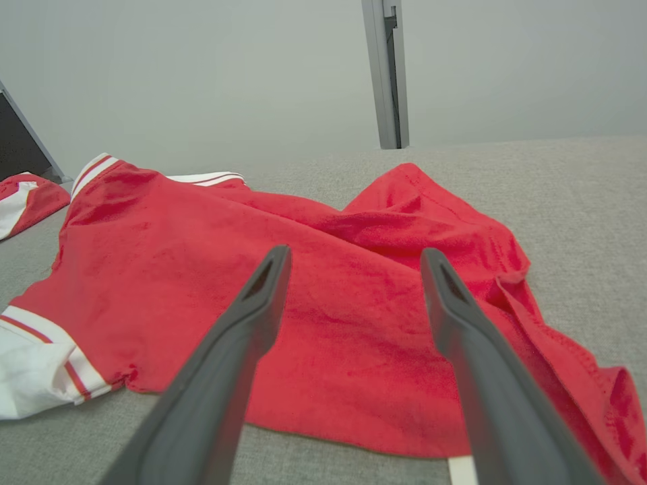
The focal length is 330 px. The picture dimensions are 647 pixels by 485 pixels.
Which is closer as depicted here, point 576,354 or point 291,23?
point 576,354

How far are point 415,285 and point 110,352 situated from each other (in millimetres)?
188

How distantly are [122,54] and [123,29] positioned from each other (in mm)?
53

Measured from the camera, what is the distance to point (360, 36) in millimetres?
582

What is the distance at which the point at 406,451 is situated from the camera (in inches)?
5.30

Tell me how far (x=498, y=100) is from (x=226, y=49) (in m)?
0.540

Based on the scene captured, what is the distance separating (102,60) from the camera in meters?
0.768

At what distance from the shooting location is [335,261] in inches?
7.75

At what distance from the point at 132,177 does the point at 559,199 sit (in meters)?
0.396

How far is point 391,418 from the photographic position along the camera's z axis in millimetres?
140

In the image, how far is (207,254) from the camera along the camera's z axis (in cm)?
24.8

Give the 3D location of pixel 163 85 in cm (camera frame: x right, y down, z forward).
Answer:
(-35.5, -35.1, 76.1)

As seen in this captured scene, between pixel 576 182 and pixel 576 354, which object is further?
pixel 576 182

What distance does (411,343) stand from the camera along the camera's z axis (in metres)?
0.154

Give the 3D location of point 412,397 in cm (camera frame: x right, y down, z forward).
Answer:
(4.0, 6.9, 14.4)

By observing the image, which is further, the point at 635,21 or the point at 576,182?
the point at 635,21

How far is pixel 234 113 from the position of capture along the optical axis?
753mm

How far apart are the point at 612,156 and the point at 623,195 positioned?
84 mm

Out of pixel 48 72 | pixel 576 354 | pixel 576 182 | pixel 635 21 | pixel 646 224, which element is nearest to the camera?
pixel 576 354

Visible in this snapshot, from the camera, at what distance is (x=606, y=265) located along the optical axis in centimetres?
18.5

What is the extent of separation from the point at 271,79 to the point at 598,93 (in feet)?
2.008

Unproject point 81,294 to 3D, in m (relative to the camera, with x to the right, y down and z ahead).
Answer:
(-0.182, 0.039, 0.265)

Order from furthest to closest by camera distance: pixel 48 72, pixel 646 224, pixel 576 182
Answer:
pixel 48 72 > pixel 576 182 > pixel 646 224
